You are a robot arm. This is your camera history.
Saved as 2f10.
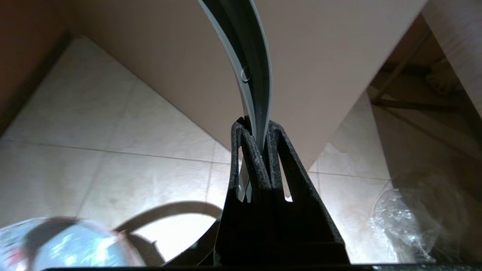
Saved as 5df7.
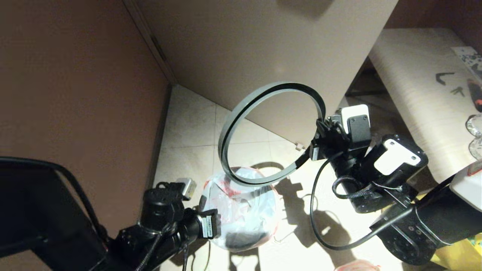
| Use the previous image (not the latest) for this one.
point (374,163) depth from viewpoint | 0.724 m |
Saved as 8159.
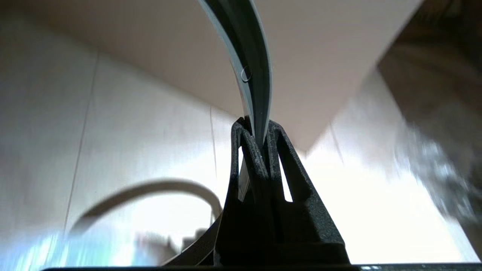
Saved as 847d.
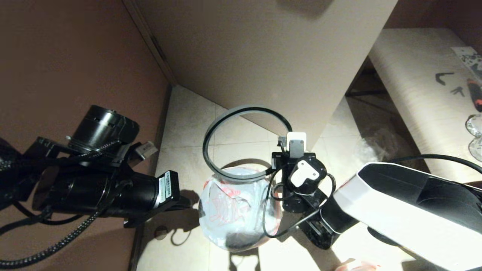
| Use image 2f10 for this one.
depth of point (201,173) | 0.678 m |
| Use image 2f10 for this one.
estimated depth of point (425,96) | 0.883 m |
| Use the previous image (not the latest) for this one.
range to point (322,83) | 0.398 m |
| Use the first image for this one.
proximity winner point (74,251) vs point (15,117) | point (74,251) |
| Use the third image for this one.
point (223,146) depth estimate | 0.588 m |
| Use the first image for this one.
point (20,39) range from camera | 0.758 m |
